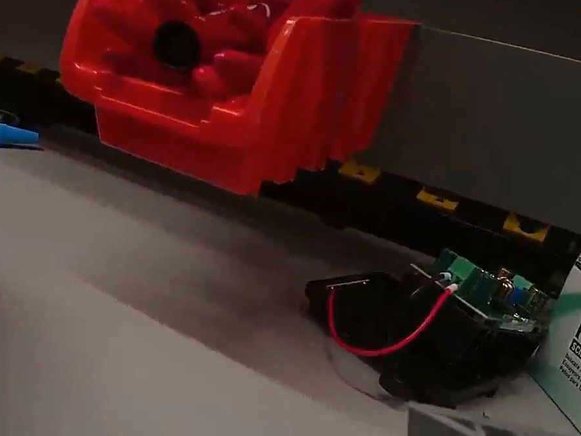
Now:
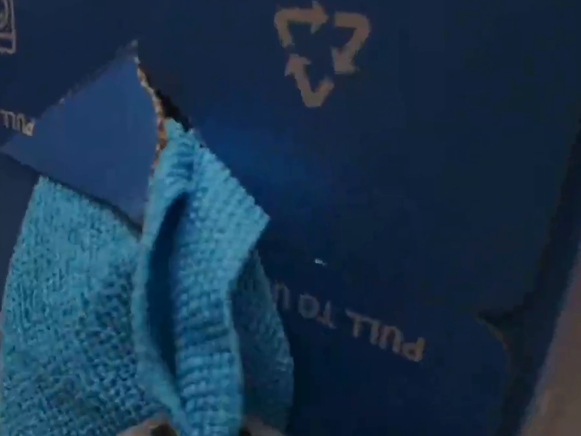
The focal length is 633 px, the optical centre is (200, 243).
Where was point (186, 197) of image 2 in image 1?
out of view
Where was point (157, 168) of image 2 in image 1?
out of view
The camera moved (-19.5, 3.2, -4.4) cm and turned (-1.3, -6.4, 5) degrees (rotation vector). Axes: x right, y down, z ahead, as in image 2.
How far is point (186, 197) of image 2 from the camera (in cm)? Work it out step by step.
Same point in image 1: out of view, so can't triangulate
Estimated depth ≈ 11.1 cm
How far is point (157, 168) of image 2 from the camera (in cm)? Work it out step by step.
Same point in image 1: out of view, so can't triangulate
Estimated depth ≈ 11.3 cm
